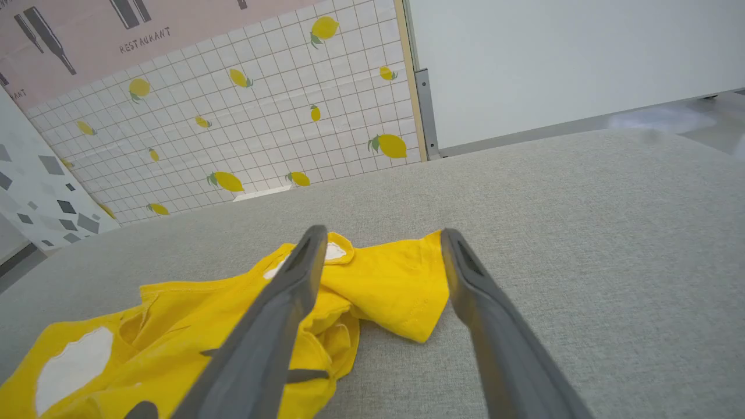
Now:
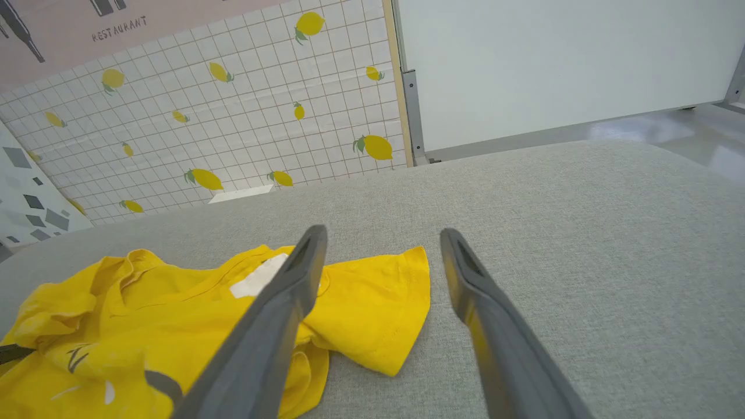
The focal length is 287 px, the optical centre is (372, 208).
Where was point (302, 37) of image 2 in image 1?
[318, 41]
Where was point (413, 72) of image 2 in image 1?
[425, 71]
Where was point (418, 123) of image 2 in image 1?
[431, 121]
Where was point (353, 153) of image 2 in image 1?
[368, 153]
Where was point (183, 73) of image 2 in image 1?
[205, 80]
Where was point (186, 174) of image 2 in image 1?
[209, 177]
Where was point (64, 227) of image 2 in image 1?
[94, 230]
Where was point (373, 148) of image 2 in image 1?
[387, 147]
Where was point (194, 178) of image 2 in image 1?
[216, 181]
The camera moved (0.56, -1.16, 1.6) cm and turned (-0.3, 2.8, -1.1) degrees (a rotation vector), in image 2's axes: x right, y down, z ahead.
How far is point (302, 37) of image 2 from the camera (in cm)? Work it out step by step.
Same point in image 1: (318, 41)
Lens distortion: small
Without the rotation = (318, 41) rotated by (0.3, -2.8, 1.1) degrees = (306, 36)
Disparity in x = 306 - 302 = 4 px, too small to triangulate
Depth: about 71.8 cm
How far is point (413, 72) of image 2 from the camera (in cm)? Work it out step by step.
Same point in image 1: (425, 71)
Lens distortion: small
Without the rotation = (425, 71) rotated by (0.3, -2.8, 1.1) degrees = (413, 71)
Disparity in y = 71 - 72 = -1 px, too small to triangulate
Depth: about 90.0 cm
